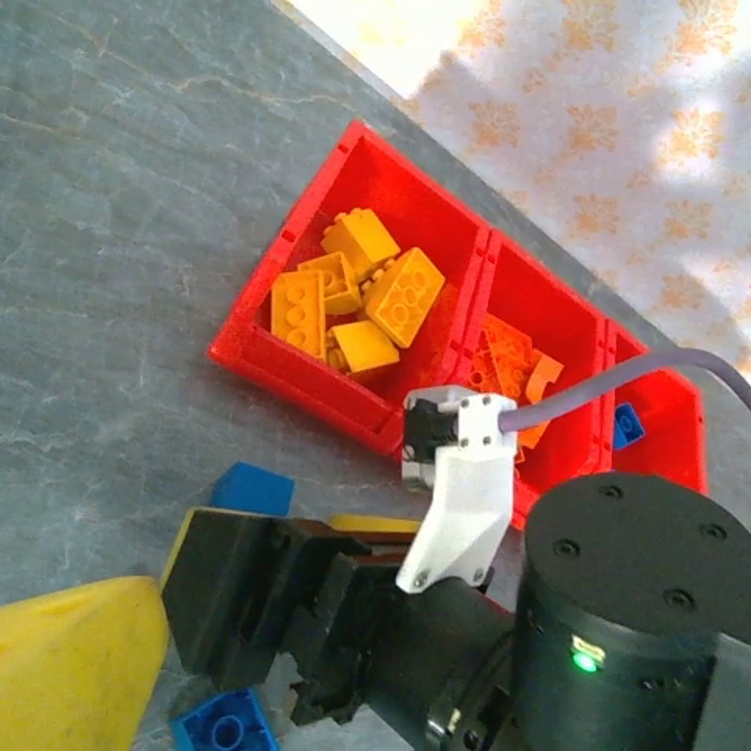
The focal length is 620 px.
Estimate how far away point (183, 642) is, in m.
0.210
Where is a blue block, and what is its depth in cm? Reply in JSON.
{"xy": [230, 720], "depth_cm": 26.6}
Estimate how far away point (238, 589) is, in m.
0.208
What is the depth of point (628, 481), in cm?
17.0
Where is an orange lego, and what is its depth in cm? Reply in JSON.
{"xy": [299, 290], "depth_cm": 38.8}
